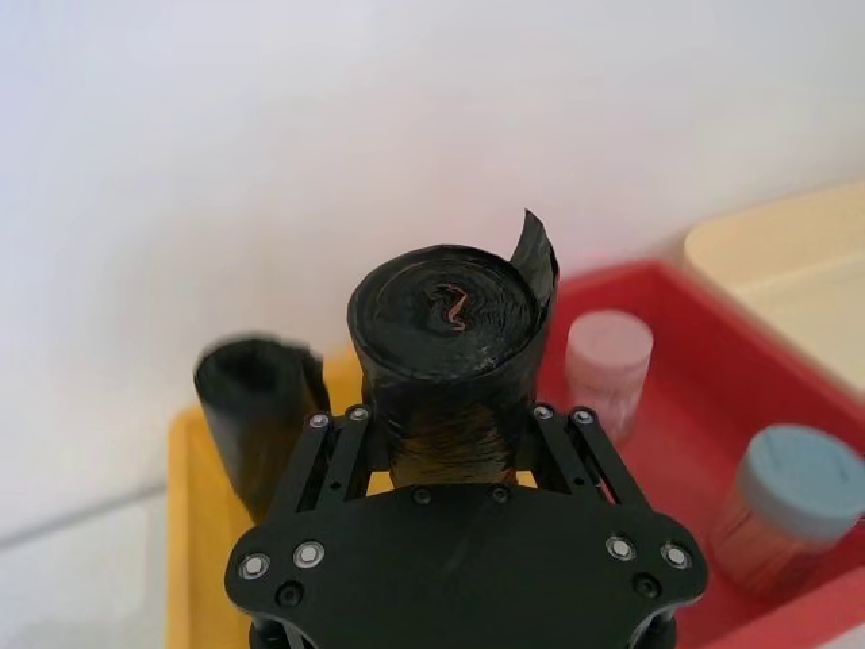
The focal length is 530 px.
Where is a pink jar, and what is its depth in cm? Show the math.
Pixel: (611, 344)
Edges: (565, 365), (643, 381)
Apparent span = sqrt((643 - 565)^2 + (381 - 365)^2) = 80 px
True span ≈ 4.9 cm
Depth = focal length * true span / apparent span = 530 * 4.9 / 80 = 32.5 cm
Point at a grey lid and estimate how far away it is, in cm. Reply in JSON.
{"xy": [800, 479], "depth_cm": 24.5}
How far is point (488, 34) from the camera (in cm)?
27.9
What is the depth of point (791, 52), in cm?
39.1
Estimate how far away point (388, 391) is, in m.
0.14
